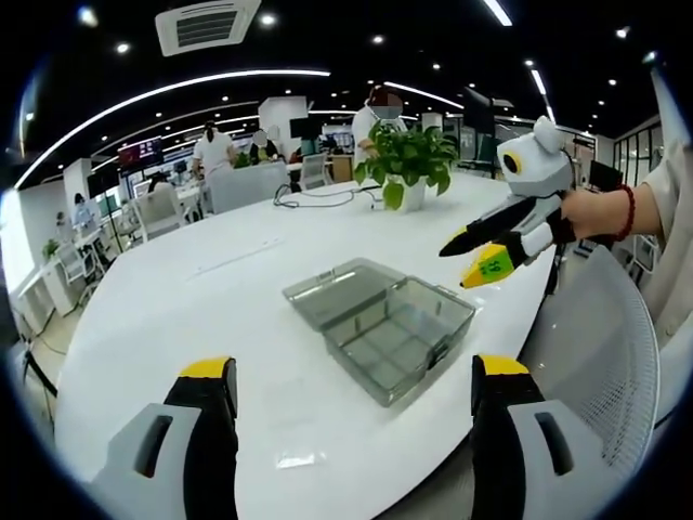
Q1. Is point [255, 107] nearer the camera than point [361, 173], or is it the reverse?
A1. point [361, 173]

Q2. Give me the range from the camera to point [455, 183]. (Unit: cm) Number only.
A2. 127.7

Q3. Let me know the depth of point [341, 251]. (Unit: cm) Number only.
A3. 51.8

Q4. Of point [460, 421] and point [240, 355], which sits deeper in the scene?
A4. point [240, 355]

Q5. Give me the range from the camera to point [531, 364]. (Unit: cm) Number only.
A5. 20.2

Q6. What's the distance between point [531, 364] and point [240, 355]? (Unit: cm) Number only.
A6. 38.5

